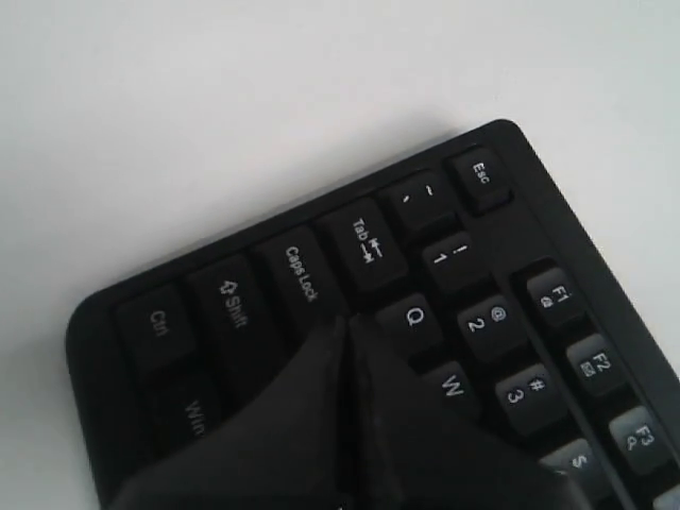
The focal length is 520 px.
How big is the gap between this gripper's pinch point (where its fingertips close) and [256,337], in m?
0.03

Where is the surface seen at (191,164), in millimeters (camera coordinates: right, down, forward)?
(-46, -22, 163)

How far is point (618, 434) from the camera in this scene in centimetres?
12.5

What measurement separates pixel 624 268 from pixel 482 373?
0.07 m

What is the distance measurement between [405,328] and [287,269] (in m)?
0.03

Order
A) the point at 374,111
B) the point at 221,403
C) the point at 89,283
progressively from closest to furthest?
1. the point at 221,403
2. the point at 89,283
3. the point at 374,111

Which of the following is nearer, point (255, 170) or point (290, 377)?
point (290, 377)

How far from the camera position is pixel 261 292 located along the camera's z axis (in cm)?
13.4

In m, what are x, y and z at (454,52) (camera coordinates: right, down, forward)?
(0.039, -0.062, 0.181)

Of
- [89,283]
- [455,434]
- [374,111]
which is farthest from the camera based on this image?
[374,111]

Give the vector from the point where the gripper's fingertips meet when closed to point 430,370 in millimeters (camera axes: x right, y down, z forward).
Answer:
(21, 0, 9)

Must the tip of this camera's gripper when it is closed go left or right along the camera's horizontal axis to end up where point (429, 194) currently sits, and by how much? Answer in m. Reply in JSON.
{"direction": "right", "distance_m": 0.023}

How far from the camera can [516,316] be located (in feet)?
0.44

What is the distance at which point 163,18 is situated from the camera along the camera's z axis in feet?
0.59

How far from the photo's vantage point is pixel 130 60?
0.17m

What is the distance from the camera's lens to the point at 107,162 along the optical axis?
0.16 metres

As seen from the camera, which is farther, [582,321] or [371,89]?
[371,89]

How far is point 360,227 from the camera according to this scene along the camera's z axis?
139mm

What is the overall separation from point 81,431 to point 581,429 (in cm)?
12.6

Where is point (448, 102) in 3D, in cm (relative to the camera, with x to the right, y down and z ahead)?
(3.6, -4.4, 17.4)

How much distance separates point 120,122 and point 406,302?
10.6cm

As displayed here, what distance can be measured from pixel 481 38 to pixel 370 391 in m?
0.14

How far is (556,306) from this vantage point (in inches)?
5.26

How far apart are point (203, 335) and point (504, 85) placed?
126mm

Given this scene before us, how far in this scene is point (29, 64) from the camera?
17.1cm

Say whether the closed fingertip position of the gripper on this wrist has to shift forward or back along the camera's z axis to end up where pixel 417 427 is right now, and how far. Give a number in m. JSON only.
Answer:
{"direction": "back", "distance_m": 0.050}

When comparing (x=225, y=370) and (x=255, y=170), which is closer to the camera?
(x=225, y=370)
